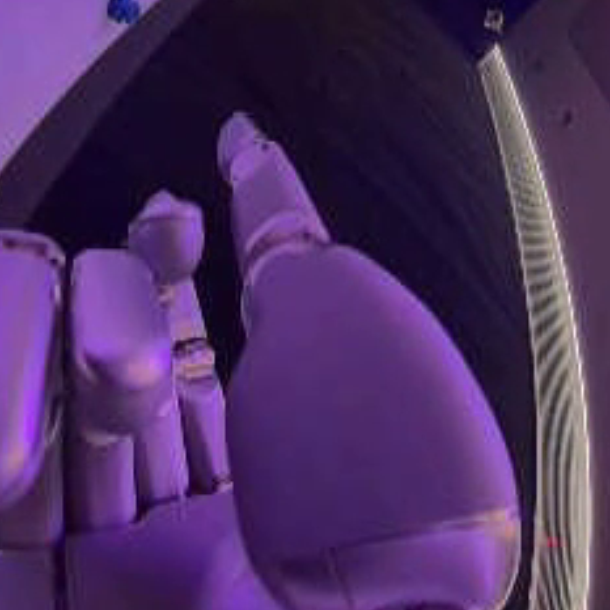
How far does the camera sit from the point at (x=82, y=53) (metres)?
0.20 meters
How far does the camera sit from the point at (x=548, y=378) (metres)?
1.29 meters
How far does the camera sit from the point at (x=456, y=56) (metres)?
2.33 meters
